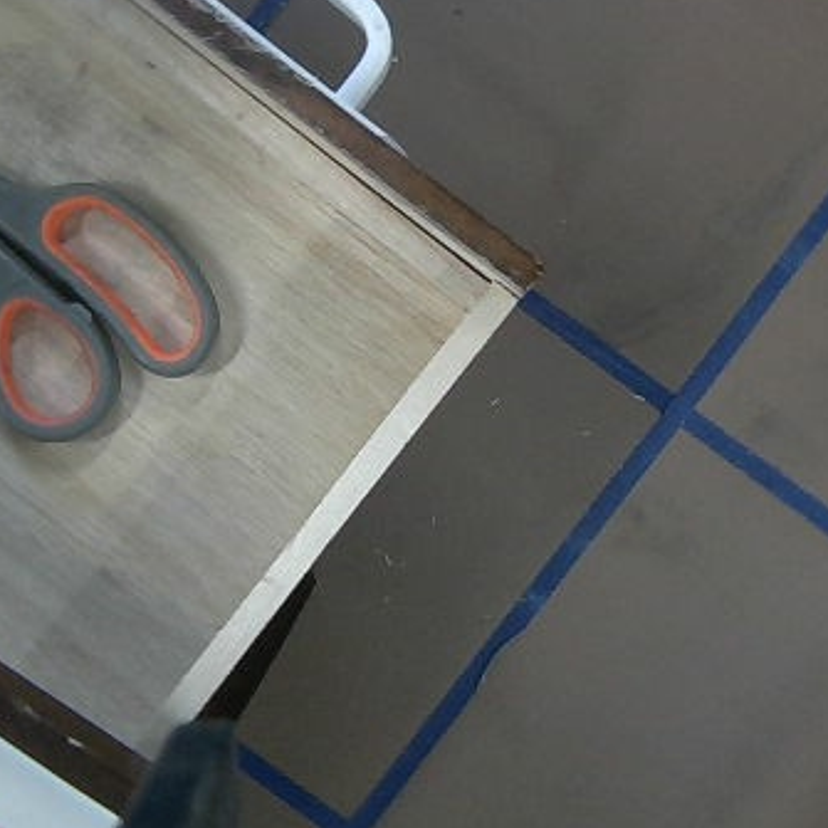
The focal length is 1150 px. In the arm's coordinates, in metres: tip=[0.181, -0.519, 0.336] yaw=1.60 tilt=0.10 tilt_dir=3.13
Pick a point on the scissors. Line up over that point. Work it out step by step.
Scissors: at (67, 255)
Spot straight below the gripper: (525, 455)
Gap right in the picture ~ -0.148 m
Gap up in the picture ~ 0.083 m
Picture right, in the arm's axes = (cos(yaw), sin(yaw)) = (cos(1.60), sin(1.60)) = (-0.029, 1.000)
Picture up, in the arm's axes = (-sin(yaw), cos(yaw)) = (-1.000, -0.029)
Move = gap right * picture right + gap up * picture up = -0.148 * (-0.029, 1.000) + 0.083 * (-1.000, -0.029) = (-0.079, -0.150) m
Target = tip + move = (0.181, -0.519) + (-0.079, -0.150) = (0.102, -0.669) m
Length of the move = sqrt((-0.079)**2 + (-0.150)**2) = 0.170 m
Lined up before moving (within 0.02 m)? 0.170 >= 0.02, so no
